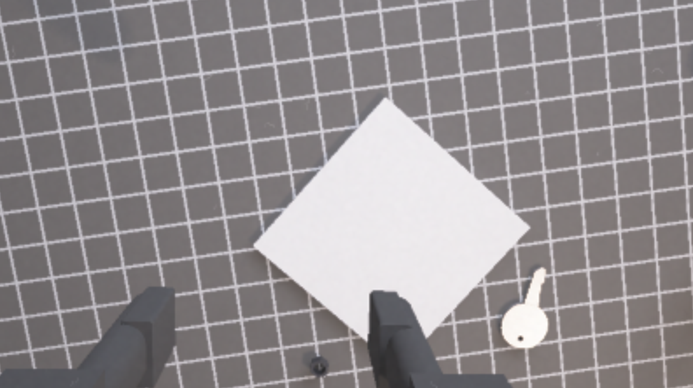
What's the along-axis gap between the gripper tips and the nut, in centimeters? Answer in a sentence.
Looking down the gripper's axis, the fingertips are behind the nut by 10.5 cm.

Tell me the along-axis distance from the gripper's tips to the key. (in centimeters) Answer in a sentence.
In the pointing direction, the distance still to close between the jaws and the key is 10.6 cm.

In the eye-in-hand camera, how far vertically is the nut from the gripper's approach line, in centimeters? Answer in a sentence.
In the end effector's frame, the nut's up/down displacement from the approach line is 8.5 cm down.

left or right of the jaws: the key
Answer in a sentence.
To center on the key, the arm must translate right.

